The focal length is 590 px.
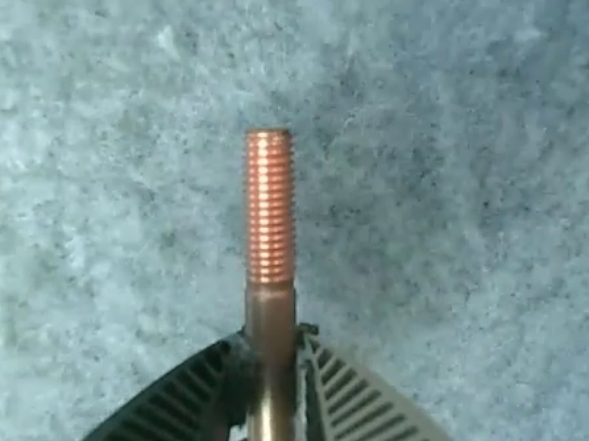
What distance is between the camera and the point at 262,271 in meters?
0.11

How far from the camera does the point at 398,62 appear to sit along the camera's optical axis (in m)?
0.13

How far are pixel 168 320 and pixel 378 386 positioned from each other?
0.06m

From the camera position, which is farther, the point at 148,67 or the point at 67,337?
the point at 67,337

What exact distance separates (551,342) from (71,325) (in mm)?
134

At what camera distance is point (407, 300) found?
0.16m

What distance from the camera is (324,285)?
15.1 centimetres

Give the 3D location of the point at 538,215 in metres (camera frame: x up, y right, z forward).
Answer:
(0.001, 0.063, 0.156)

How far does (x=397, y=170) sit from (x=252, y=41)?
4.5cm

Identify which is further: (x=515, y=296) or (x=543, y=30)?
(x=515, y=296)

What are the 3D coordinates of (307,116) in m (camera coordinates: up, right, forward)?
(0.023, 0.003, 0.131)

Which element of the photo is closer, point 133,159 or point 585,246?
point 133,159

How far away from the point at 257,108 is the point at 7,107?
0.162 ft

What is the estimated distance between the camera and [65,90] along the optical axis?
0.12 metres

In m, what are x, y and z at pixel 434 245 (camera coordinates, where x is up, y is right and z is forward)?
(-0.006, 0.036, 0.153)

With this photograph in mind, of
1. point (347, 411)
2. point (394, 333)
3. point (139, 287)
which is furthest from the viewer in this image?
point (394, 333)

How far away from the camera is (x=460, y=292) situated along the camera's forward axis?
16.1cm

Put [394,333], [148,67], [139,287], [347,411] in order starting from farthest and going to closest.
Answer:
1. [394,333]
2. [139,287]
3. [148,67]
4. [347,411]

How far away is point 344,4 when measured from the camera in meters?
0.12

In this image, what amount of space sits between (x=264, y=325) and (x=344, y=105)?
0.05 m

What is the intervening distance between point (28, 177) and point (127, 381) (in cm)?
5.8

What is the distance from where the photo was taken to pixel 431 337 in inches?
6.53

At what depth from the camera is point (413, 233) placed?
5.90 inches
